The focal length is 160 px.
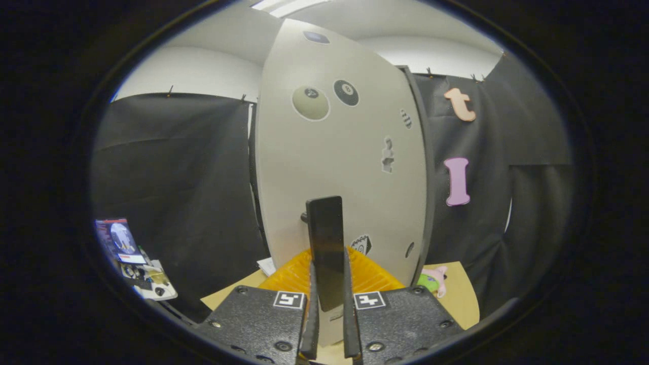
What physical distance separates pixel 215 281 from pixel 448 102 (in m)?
1.976

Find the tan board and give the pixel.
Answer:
(464, 294)

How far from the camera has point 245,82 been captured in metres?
1.142

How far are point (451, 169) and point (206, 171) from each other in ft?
4.660

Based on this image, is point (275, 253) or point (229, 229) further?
point (229, 229)

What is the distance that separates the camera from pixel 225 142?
90.7 centimetres

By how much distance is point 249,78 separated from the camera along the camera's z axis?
3.833 ft

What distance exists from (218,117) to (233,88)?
51.8cm

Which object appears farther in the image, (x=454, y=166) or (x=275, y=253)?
(x=454, y=166)

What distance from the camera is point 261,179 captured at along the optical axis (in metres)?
0.121

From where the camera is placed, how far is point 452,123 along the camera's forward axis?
0.680 meters

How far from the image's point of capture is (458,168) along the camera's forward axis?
0.694 m

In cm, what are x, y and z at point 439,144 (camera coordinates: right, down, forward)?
(62.0, -25.4, 74.1)

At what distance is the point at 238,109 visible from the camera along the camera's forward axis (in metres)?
0.987

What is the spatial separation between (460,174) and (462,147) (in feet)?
0.579

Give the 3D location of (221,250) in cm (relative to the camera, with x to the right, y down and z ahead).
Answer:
(-67.1, 47.8, 77.1)

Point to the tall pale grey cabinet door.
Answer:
(334,167)

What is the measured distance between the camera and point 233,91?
1031mm

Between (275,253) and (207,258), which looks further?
(207,258)
